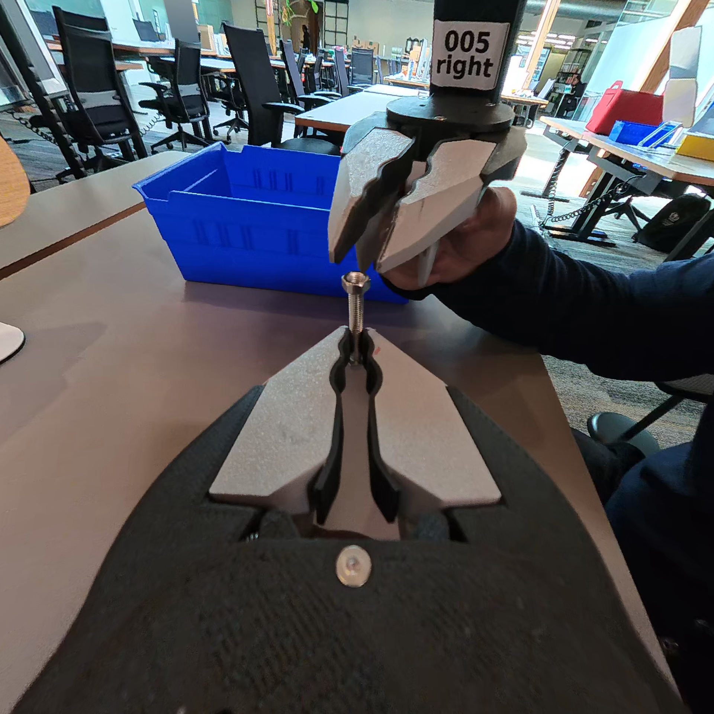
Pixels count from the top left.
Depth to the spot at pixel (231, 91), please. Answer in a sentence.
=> The estimated depth of the spot at pixel (231, 91) from the camera is 3636mm.
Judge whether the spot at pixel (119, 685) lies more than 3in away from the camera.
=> Nope
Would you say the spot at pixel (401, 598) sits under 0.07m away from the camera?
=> Yep
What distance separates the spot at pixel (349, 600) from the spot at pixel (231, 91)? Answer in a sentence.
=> The spot at pixel (349, 600) and the spot at pixel (231, 91) sit about 5084mm from each other.
